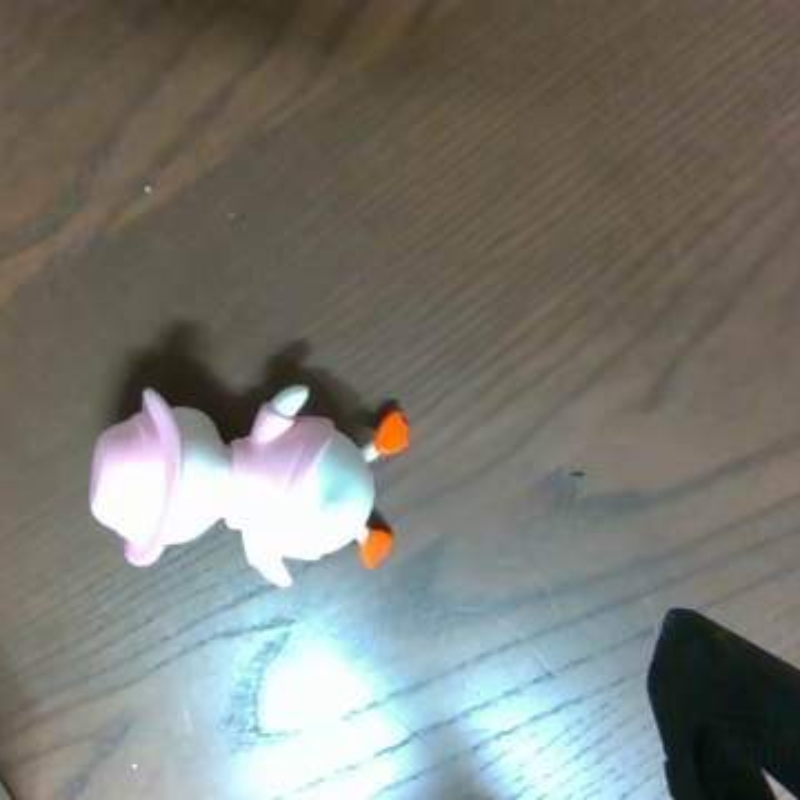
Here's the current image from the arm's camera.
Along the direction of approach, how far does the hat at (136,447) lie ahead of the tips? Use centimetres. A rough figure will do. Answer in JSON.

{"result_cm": 15}

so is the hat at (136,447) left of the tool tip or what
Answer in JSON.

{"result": true}

